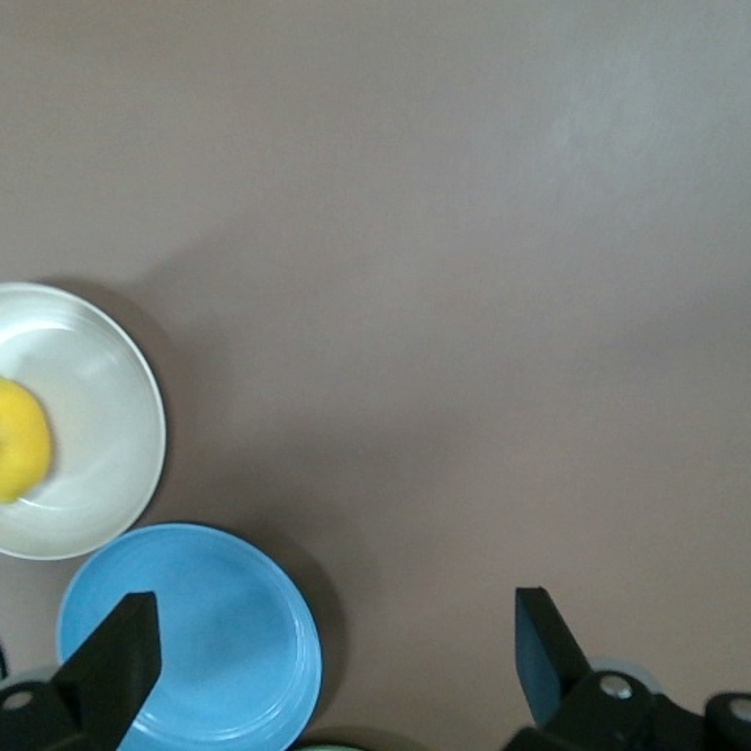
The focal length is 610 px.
Q1. Moving the blue plate near <210, 617> away from the photo's centre by pushing: which side is the pusher on, right or left?
A1. right

Q2. Suppose you stand behind the camera facing the same way. Which shoulder, right or left, is the beige plate near <111, 454> farther from?
A2. right

